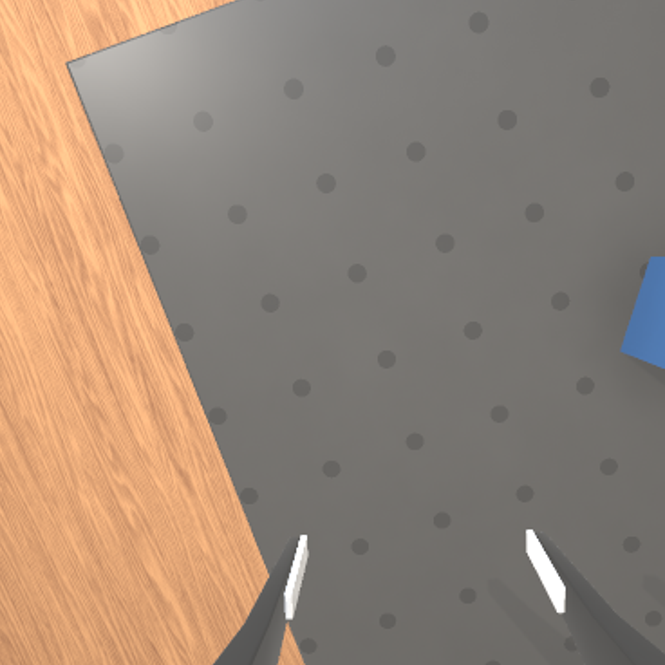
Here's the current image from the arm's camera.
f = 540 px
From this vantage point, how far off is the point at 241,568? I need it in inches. Its depth is about 45.5 inches.
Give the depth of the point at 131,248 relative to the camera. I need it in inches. Depth: 42.3 inches.
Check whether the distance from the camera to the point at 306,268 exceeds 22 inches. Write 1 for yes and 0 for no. 0
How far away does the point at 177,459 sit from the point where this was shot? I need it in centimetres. About 113.2 centimetres.
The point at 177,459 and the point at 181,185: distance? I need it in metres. I get 0.943 metres.
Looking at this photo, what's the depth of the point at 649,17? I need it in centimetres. Around 25.2 centimetres.
